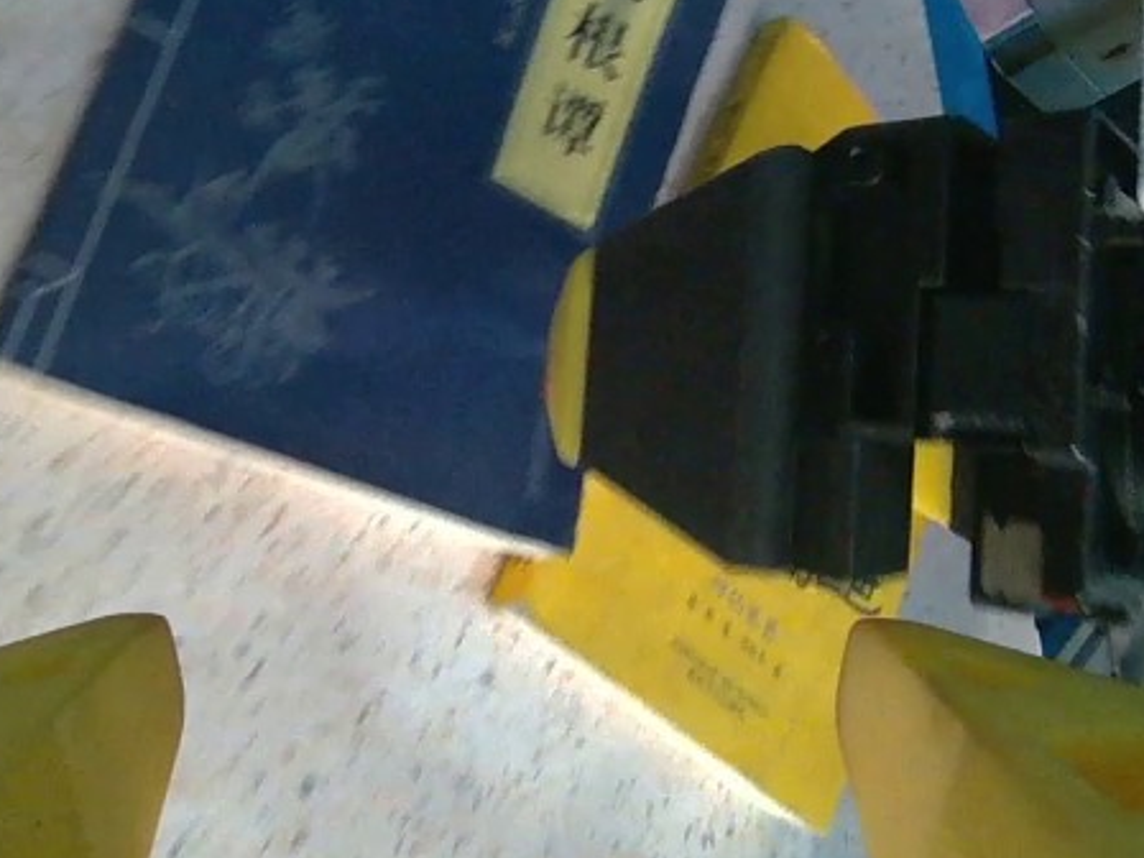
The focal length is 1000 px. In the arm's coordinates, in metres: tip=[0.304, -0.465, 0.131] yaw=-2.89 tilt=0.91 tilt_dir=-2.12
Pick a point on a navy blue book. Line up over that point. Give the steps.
Navy blue book: at (366, 131)
Going straight down, the gripper lands at: (75, 547)
Error right in the picture ≈ 0.052 m
Error up in the picture ≈ 0.084 m
Picture right, in the arm's axes = (cos(yaw), sin(yaw)) = (cos(-2.89), sin(-2.89)) = (-0.969, -0.249)
Picture up, in the arm's axes = (-sin(yaw), cos(yaw)) = (0.249, -0.969)
Move = error right * picture right + error up * picture up = 0.052 * (-0.969, -0.249) + 0.084 * (0.249, -0.969) = (-0.029, -0.094) m
New position = tip + move = (0.304, -0.465) + (-0.029, -0.094) = (0.275, -0.559) m
Distance to move = sqrt((-0.029)^2 + (-0.094)^2) = 0.098 m
Lined up before the move (within 0.02 m)? 0.098 >= 0.02, so no
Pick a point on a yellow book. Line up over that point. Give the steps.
Yellow book: at (700, 654)
Going straight down, the gripper lands at: (75, 547)
Error right in the picture ≈ 0.159 m
Error up in the picture ≈ -0.040 m
Picture right, in the arm's axes = (cos(yaw), sin(yaw)) = (cos(-2.89), sin(-2.89)) = (-0.969, -0.249)
Picture up, in the arm's axes = (-sin(yaw), cos(yaw)) = (0.249, -0.969)
Move = error right * picture right + error up * picture up = 0.159 * (-0.969, -0.249) + (-0.040) * (0.249, -0.969) = (-0.164, -0.001) m
New position = tip + move = (0.304, -0.465) + (-0.164, -0.001) = (0.140, -0.466) m
Distance to move = sqrt((-0.164)^2 + (-0.001)^2) = 0.164 m
Lined up before the move (within 0.02 m)? 0.164 >= 0.02, so no
